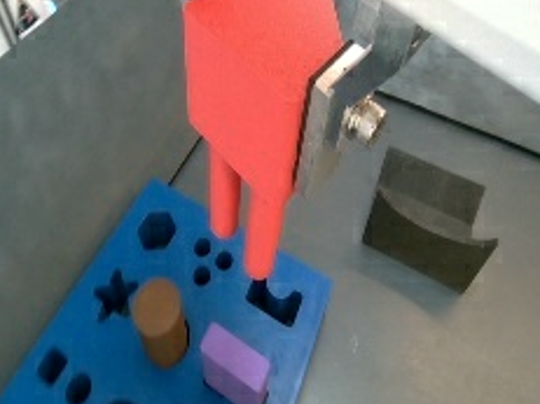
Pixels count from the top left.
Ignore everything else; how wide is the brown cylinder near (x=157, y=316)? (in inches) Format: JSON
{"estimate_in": 1.5}
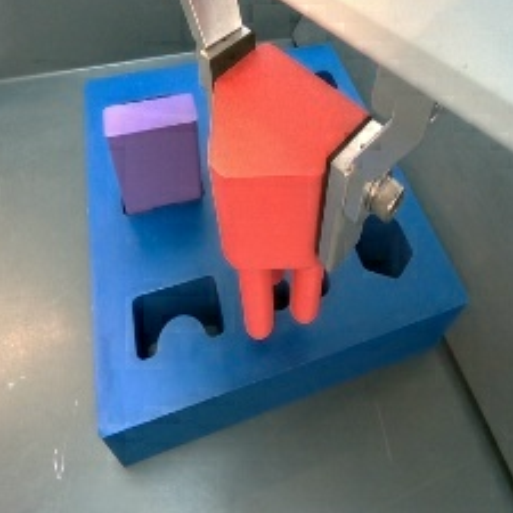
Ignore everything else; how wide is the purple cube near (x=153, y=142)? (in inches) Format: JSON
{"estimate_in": 1.9}
